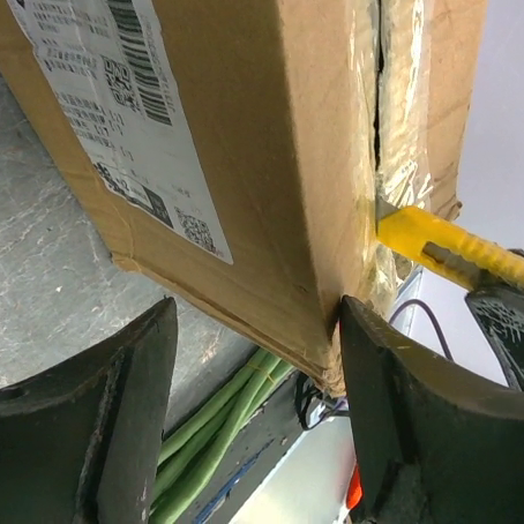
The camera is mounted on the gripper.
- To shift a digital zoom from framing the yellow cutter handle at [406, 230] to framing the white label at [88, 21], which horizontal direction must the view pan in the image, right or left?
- Left
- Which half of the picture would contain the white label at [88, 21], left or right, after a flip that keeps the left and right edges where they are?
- Left
